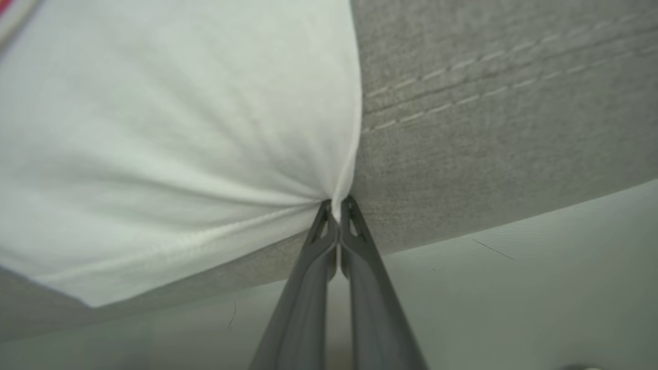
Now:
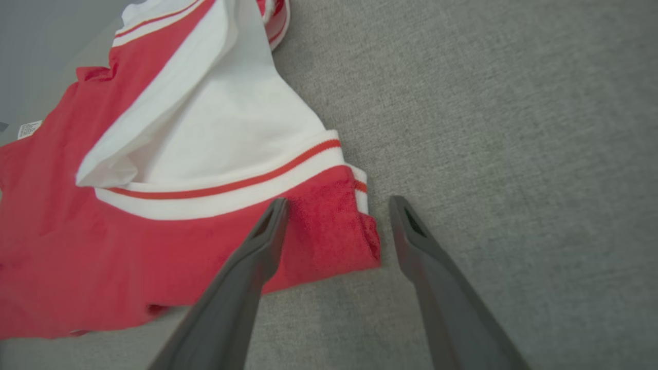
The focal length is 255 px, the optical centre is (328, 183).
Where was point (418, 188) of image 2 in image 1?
moved
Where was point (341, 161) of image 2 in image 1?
moved
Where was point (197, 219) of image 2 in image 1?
out of view
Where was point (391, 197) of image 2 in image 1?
moved
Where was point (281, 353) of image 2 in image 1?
out of view
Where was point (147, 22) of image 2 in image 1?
out of view
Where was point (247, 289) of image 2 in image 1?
on the gripper
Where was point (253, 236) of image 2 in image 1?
on the gripper
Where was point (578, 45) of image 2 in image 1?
out of view
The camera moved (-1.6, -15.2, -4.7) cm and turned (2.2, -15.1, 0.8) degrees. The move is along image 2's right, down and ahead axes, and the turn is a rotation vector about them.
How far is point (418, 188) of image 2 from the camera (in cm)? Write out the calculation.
Same point in image 1: it moved, so can't triangulate
Depth by eye ≈ 9.9 cm
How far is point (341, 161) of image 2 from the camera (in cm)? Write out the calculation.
Same point in image 1: it moved, so can't triangulate
Depth by eye ≈ 10.3 cm
